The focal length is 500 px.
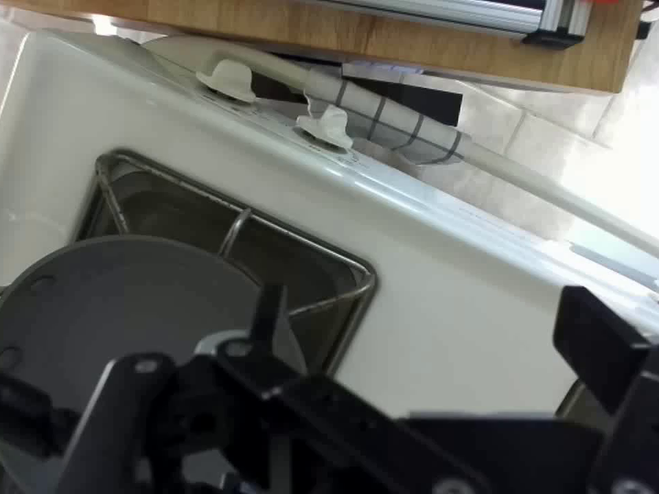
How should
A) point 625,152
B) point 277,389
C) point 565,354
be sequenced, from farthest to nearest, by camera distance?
point 625,152 > point 565,354 > point 277,389

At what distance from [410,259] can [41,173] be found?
27.2cm

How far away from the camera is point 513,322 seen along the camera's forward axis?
375 millimetres

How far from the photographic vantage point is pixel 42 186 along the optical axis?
36.1cm

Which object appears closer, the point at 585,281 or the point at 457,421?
the point at 457,421

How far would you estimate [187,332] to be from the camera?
1.082 ft

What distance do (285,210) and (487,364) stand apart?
0.625 feet

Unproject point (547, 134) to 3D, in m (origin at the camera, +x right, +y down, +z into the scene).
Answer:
(0.511, -0.264, 1.187)

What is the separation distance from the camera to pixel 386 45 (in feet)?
1.16

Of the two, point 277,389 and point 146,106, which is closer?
point 277,389

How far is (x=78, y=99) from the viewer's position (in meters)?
0.35

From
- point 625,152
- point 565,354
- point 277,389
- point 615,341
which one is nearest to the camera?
point 277,389

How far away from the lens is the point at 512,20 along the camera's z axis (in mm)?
334

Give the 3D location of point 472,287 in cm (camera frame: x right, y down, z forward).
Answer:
(10.5, 2.9, 37.0)

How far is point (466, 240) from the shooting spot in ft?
1.19

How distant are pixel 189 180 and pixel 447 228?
18.8cm

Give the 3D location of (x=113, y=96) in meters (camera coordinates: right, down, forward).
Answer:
(-0.149, -0.104, 0.348)

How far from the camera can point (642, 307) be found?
0.38 metres

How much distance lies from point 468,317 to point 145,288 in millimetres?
229

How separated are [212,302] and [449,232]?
17.3cm

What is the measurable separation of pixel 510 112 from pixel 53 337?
1103 mm

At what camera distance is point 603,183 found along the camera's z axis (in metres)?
1.21
